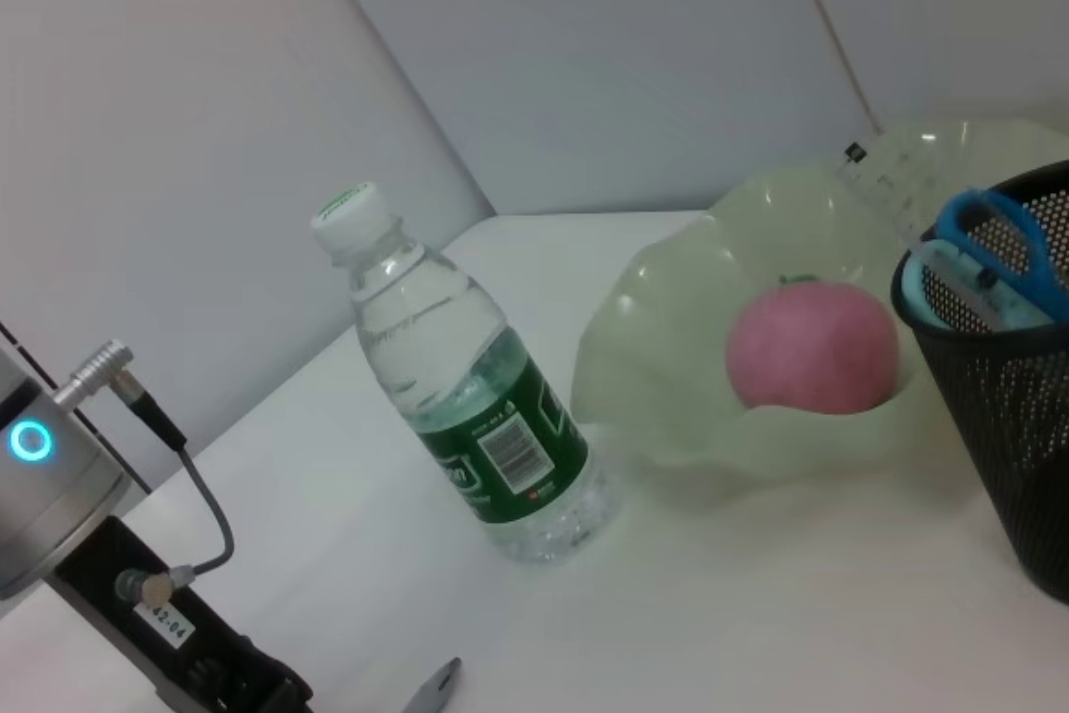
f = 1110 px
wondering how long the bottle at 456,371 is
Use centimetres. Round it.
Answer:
18 cm
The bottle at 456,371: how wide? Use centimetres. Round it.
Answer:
6 cm
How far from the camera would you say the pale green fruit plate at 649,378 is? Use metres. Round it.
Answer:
0.50 m
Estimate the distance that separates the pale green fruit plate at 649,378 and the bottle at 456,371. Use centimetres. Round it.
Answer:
10 cm
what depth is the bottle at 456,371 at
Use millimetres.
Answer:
444 mm
